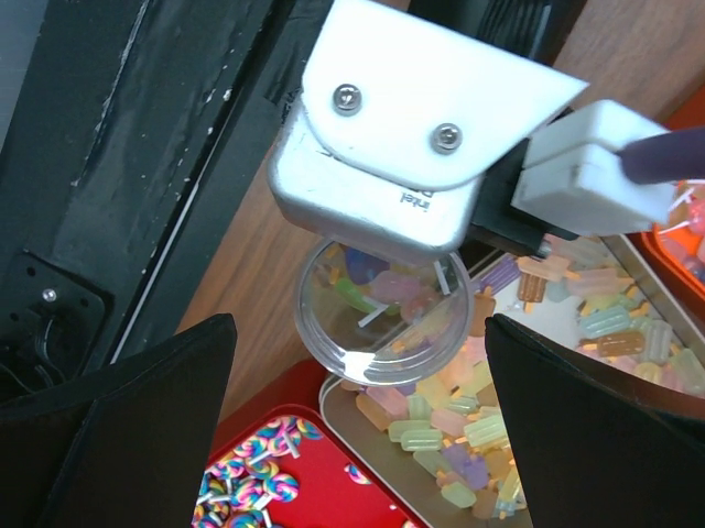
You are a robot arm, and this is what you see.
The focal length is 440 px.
Input: whether the spot at pixel <179, 79> is farther from the viewer than the spot at pixel <241, 312>
Output: no
Input: camera to the spot at pixel <311, 122> distance pls
Output: It's about 7.9 cm away.
Input: What's the camera depth reading for the spot at pixel <179, 212>?
Output: Somewhere near 28.4 cm.
Input: Is the spot at pixel <461, 134> or the spot at pixel <627, 274> the nearer one?
Output: The nearer one is the spot at pixel <461, 134>.
Input: Give me the depth of the spot at pixel <348, 438>.
Output: It's 25.0 cm away.
Input: If you measured straight from the spot at pixel <311, 122> to the spot at pixel <348, 438> with a ruler, what would you get?
Output: Close to 21.1 cm.
